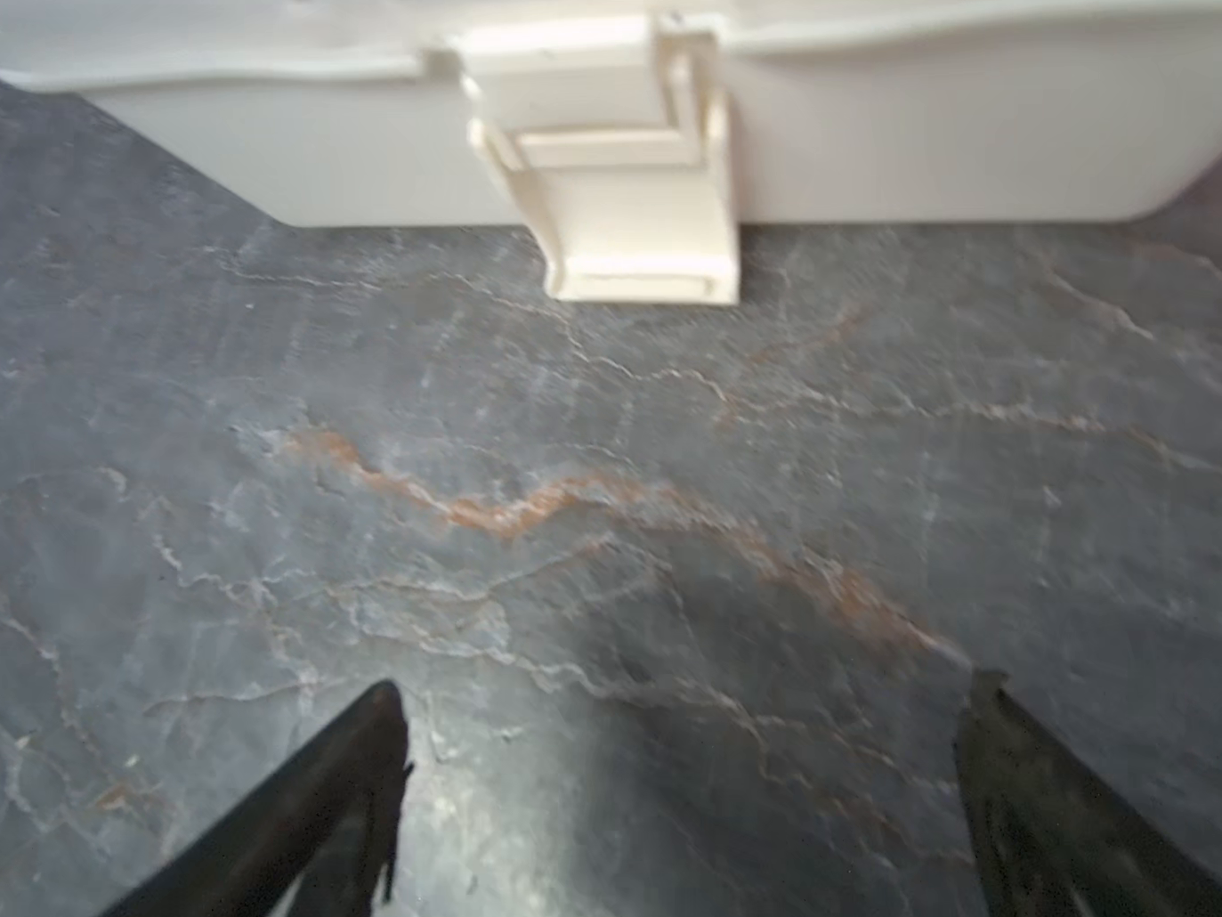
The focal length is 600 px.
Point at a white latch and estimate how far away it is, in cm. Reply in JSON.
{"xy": [597, 126], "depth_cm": 10.3}
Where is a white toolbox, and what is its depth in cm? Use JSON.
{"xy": [627, 56], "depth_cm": 8.4}
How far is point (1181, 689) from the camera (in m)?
0.112
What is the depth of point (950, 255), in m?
0.145
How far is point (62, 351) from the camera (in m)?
0.192
